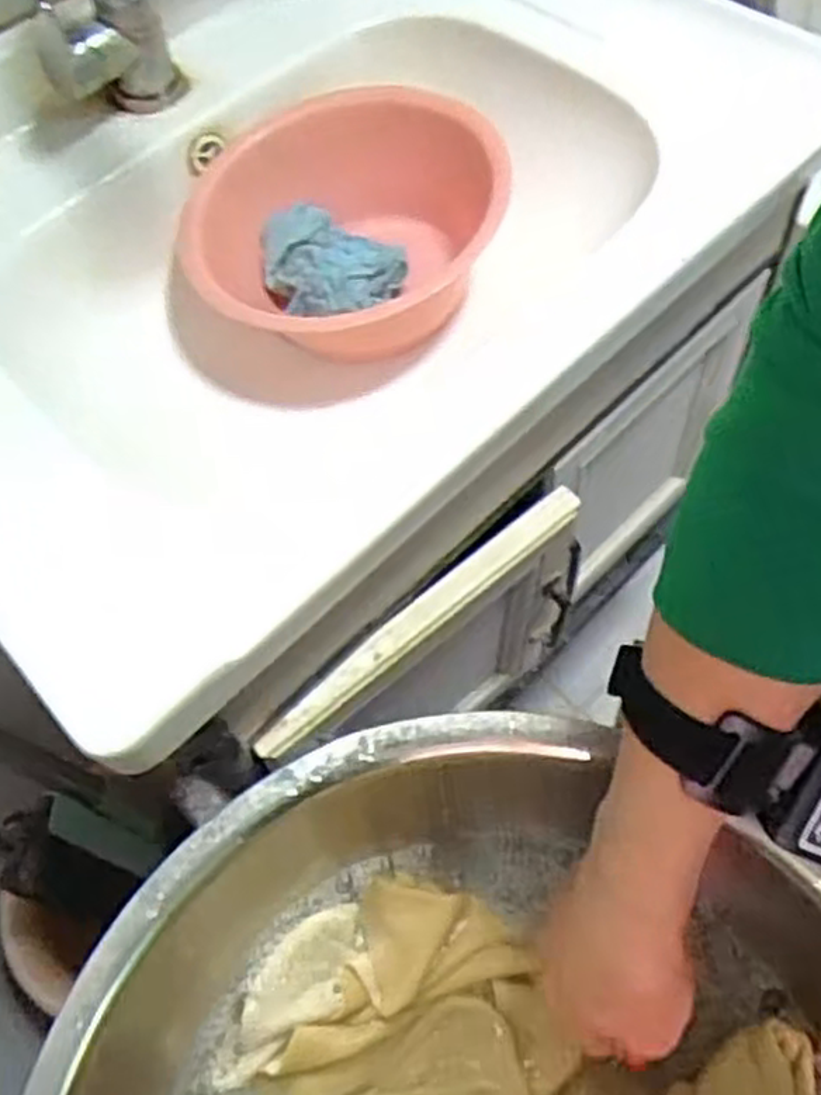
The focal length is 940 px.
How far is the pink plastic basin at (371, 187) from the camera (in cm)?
66.0
